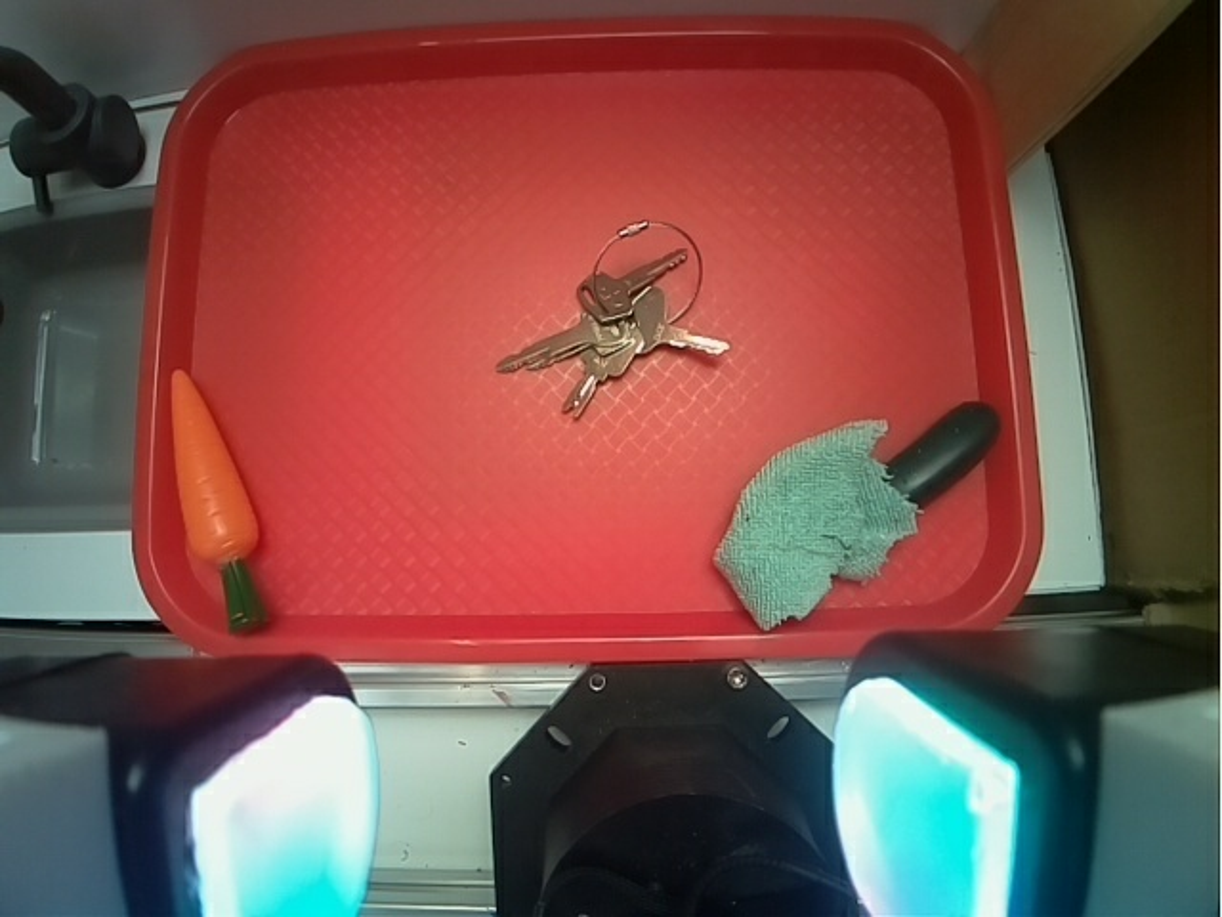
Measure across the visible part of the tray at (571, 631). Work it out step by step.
Real span ~ 41.2 cm
Edges: (144, 355), (1022, 330)
Span in pixels = sqrt((1022 - 144)**2 + (355 - 330)**2) = 878 px
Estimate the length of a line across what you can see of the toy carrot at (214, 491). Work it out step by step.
Real span ~ 12.3 cm
Edges: (192, 380), (242, 631)
Span in pixels = sqrt((242 - 192)**2 + (631 - 380)**2) = 256 px
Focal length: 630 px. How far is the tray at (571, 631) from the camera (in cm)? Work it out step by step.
Distance = focal length * real span / span in pixels = 630 * 41.2 / 878 = 29.6 cm
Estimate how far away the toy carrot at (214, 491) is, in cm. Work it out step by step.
Distance = focal length * real span / span in pixels = 630 * 12.3 / 256 = 30.3 cm
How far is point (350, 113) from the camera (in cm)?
31.4
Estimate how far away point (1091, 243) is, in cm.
28.2
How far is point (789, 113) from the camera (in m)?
0.306
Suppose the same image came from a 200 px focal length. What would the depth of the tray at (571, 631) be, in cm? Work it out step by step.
Distance = focal length * real span / span in pixels = 200 * 41.2 / 878 = 9.4 cm
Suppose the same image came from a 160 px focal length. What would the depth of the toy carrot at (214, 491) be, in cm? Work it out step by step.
Distance = focal length * real span / span in pixels = 160 * 12.3 / 256 = 7.7 cm
